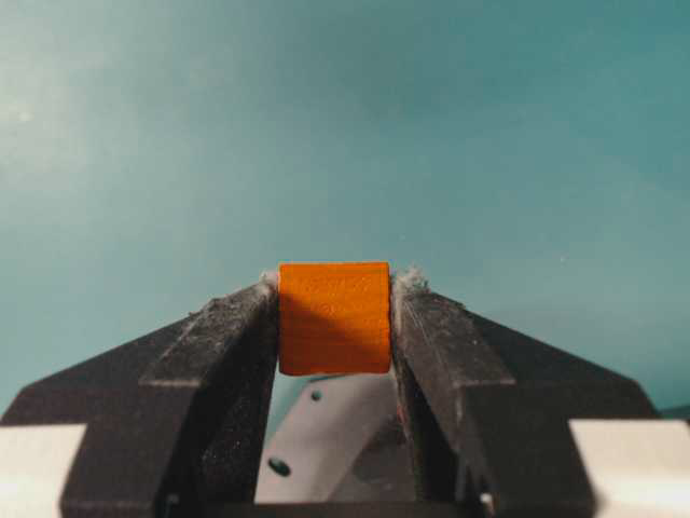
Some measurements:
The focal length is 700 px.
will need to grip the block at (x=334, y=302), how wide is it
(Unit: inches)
~0.9 inches
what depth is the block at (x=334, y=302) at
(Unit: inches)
~6.1 inches
